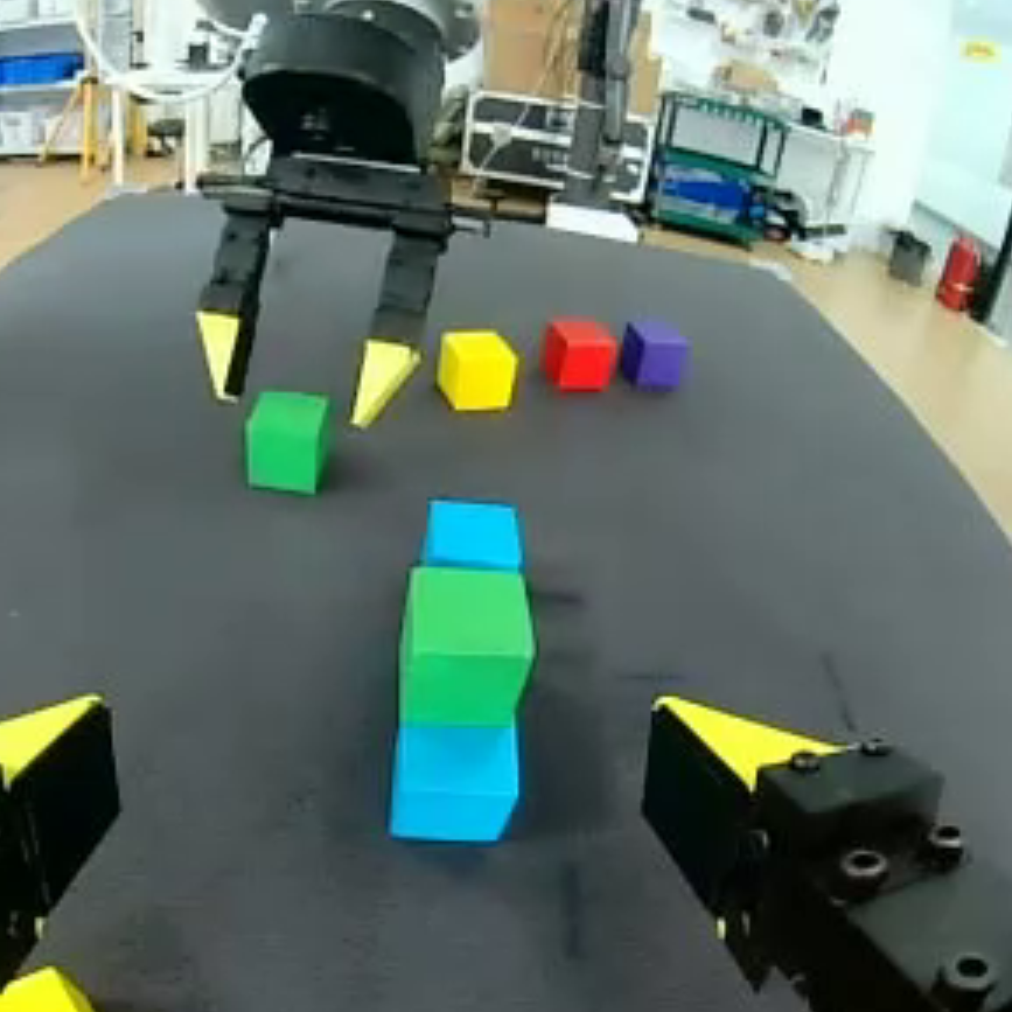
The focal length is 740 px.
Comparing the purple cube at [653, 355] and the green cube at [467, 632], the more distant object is the purple cube.
